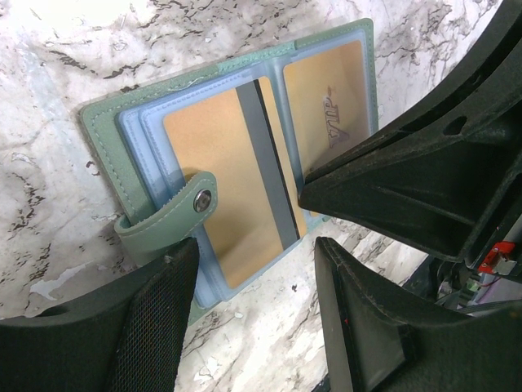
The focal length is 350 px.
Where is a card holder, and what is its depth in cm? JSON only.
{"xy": [249, 122], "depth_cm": 15.7}
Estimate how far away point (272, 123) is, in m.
0.166
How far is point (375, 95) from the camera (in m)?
0.216
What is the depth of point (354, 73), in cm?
19.8
